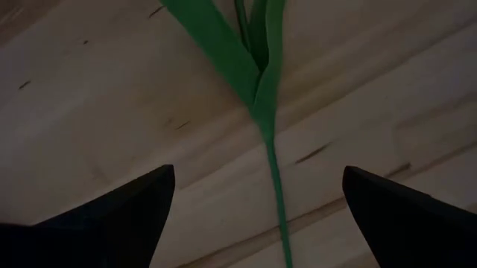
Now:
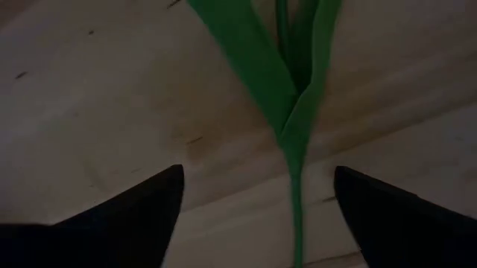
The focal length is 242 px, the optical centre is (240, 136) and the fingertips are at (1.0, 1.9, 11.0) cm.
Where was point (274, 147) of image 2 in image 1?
[249, 122]
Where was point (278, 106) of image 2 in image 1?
[247, 87]
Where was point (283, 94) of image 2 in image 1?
[250, 77]
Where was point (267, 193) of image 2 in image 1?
[248, 162]
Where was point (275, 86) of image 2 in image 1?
[243, 71]
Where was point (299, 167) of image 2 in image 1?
[272, 135]
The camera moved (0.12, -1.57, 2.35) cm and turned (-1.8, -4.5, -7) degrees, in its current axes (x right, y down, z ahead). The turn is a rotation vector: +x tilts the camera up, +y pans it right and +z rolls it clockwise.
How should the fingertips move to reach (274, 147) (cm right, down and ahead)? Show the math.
Match in image 1: (249, 122)
Lens distortion: small
With the camera's turn undone = (249, 122) rotated by (1.8, 4.5, 7) degrees = (270, 117)
Parallax in y = 117 - 147 = -30 px
Pixels from centre = 117 - 136 = -19 px
Depth = (focal length * move down - pixels from centre * move ahead) / parallax = (242 * (-1.57) - (-19) * 2.35) / (-30) = (-379.94 - (-44.65)) / (-30) = -335.29 / (-30) = 11.2 cm
Right of the camera = (x - centre x) * depth / focal length = (274 - 240) * 11.2 / 242 = 1.6 cm
Down from the camera = (y - centre y) * depth / focal length = (147 - 136) * 11.2 / 242 = 0.5 cm
From the fingertips = (right, down, depth) - fingertips = (1.6, 0.5, 11.2) - (1.0, 1.9, 11.0) = (0.6, -1.4, 0.2) cm
If I closed now, would that point be between the fingertips? maybe
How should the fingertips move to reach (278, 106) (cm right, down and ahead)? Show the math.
Match in image 1: (247, 87)
Lens distortion: small
With the camera's turn undone = (247, 87) rotated by (1.8, 4.5, 7) degrees = (273, 81)
Parallax in y = 81 - 106 = -25 px
Pixels from centre = 81 - 136 = -55 px
Depth = (focal length * move down - pixels from centre * move ahead) / parallax = (242 * (-1.57) - (-55) * 2.35) / (-25) = (-379.94 - (-129.25)) / (-25) = -250.69 / (-25) = 10.0 cm
Right of the camera = (x - centre x) * depth / focal length = (278 - 240) * 10.0 / 242 = 1.6 cm
Down from the camera = (y - centre y) * depth / focal length = (106 - 136) * 10.0 / 242 = -1.2 cm
From the fingertips = (right, down, depth) - fingertips = (1.6, -1.2, 10.0) - (1.0, 1.9, 11.0) = (0.6, -3.1, -1.0) cm
If I closed now, would that point be between the fingertips? no
